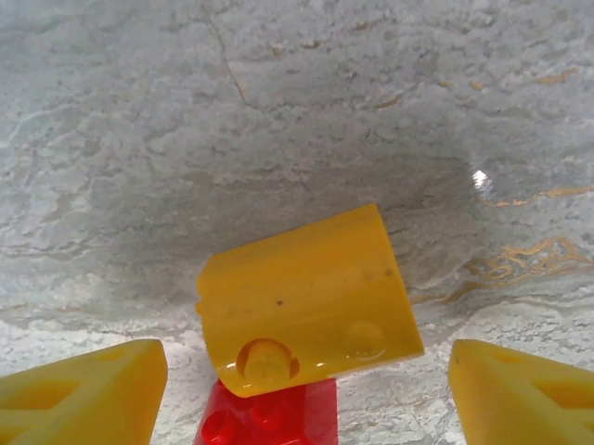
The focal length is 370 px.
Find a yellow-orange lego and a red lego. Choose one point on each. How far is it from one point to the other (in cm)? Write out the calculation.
Yellow-orange lego: pixel (306, 300), depth ~ 7.3 cm
Red lego: pixel (270, 418), depth ~ 8.8 cm
Gap across the image ~ 3.3 cm
Depth gap = 8.8 - 7.3 = 1.5 cm
Total distance = sqrt(gap across the image**2 + depth gap**2) = sqrt(3.3**2 + 1.5**2) = 3.6 cm
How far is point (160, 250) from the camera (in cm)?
10.0
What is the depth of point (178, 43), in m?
0.08
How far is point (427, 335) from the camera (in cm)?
10.7
